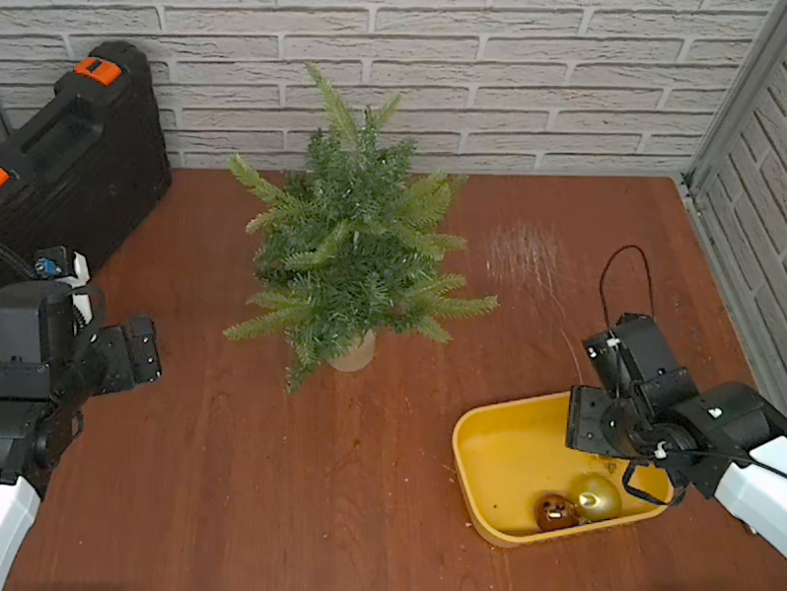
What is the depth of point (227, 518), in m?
0.863
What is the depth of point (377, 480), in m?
0.899
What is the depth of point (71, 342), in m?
0.597
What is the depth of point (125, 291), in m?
1.084
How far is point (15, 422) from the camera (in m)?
0.514
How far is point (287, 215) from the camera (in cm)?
78.9
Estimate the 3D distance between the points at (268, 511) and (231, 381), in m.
0.187
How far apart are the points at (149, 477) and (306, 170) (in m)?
0.436
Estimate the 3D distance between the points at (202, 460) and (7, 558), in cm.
43.9
